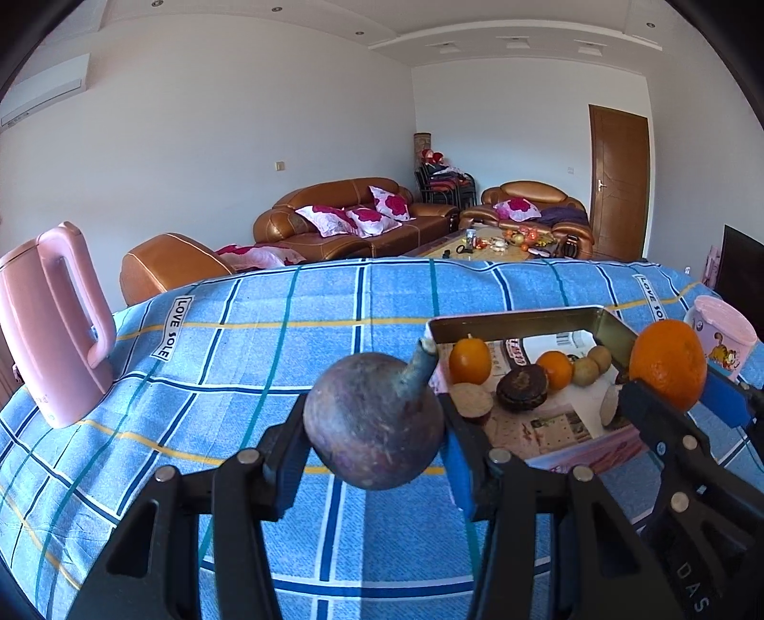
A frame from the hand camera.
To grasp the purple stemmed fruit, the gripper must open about 44 mm.
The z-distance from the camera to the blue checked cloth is 118 mm.
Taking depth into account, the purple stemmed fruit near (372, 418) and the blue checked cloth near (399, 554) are 101 mm apart.
